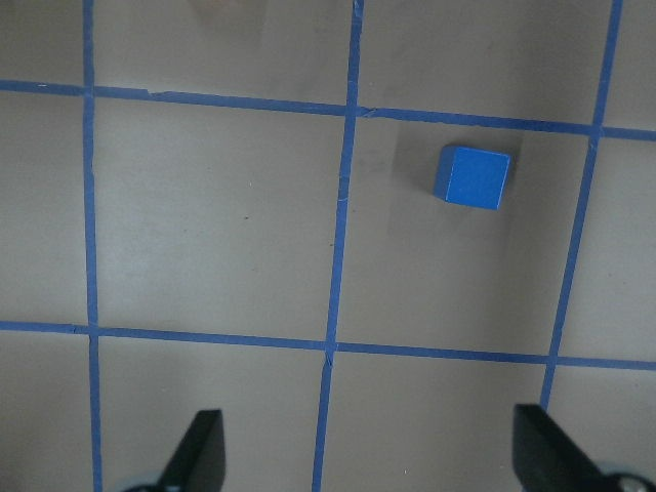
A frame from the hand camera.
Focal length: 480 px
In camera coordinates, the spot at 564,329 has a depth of 50.1 centimeters.
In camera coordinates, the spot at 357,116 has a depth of 45.2 centimeters.
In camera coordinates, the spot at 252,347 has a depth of 49.9 centimeters.
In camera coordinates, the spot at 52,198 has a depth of 46.2 centimeters.
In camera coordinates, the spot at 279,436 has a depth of 52.1 centimeters.
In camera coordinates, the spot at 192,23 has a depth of 43.2 centimeters.
